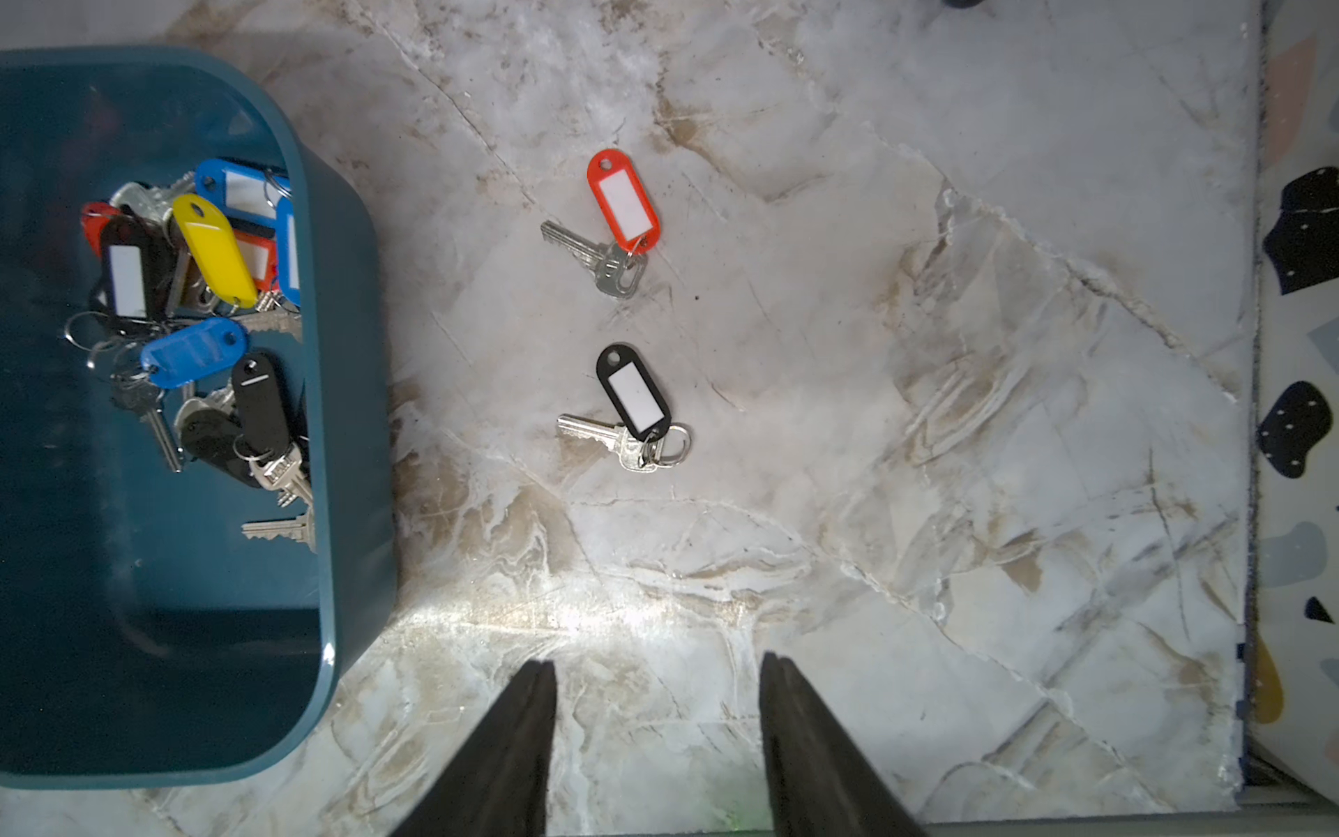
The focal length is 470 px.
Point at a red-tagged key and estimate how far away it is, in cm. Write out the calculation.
Position in the image: (611, 176)
Endpoints: (600, 151), (647, 250)
Size in pixels = sqrt((647 - 600)**2 + (250 - 151)**2) = 110 px
True size ~ 4.9 cm
Distance from the camera = focal length * true size / size in pixels = 470 * 4.9 / 110 = 20.9 cm
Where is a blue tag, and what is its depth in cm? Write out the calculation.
Position in the image: (202, 350)
Endpoints: (147, 370), (246, 333)
Size in pixels = sqrt((246 - 147)**2 + (370 - 333)**2) = 106 px
True size ~ 4.8 cm
Distance from the camera = focal length * true size / size in pixels = 470 * 4.8 / 106 = 21.3 cm
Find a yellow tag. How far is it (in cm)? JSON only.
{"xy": [206, 231], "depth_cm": 20.3}
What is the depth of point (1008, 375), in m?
0.23
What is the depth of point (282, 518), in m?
0.23
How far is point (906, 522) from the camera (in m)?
0.23
